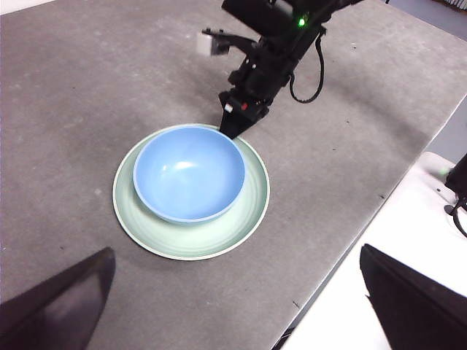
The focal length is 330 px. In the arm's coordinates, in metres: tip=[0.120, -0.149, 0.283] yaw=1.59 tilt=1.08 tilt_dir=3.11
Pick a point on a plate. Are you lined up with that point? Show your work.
Plate: pixel (247, 219)
Going straight down, the gripper lands: below the picture
Offset right in the picture: about 0.034 m
Offset up in the picture: about 0.186 m
Picture right, in the arm's axes = (cos(yaw), sin(yaw)) = (cos(1.59), sin(1.59)) = (-0.019, 1.000)
Picture up, in the arm's axes = (-sin(yaw), cos(yaw)) = (-1.000, -0.019)
Move = offset right * picture right + offset up * picture up = 0.034 * (-0.019, 1.000) + 0.186 * (-1.000, -0.019) = (-0.187, 0.030) m
New position = tip + move = (0.120, -0.149) + (-0.187, 0.030) = (-0.067, -0.119) m
Length of the move = sqrt((-0.187)^2 + 0.030^2) = 0.189 m
Lined up (within 0.02 m)? 0.189 >= 0.02, so no
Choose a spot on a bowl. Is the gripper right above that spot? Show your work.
Bowl: pixel (188, 171)
Going straight down, the gripper lands: below the picture
Offset right in the picture: about -0.051 m
Offset up in the picture: about 0.256 m
Picture right, in the arm's axes = (cos(yaw), sin(yaw)) = (cos(1.59), sin(1.59)) = (-0.019, 1.000)
Picture up, in the arm's axes = (-sin(yaw), cos(yaw)) = (-1.000, -0.019)
Move = offset right * picture right + offset up * picture up = -0.051 * (-0.019, 1.000) + 0.256 * (-1.000, -0.019) = (-0.255, -0.056) m
New position = tip + move = (0.120, -0.149) + (-0.255, -0.056) = (-0.135, -0.205) m
Length of the move = sqrt((-0.255)^2 + (-0.056)^2) = 0.261 m
Lined up (within 0.02 m)? 0.261 >= 0.02, so no
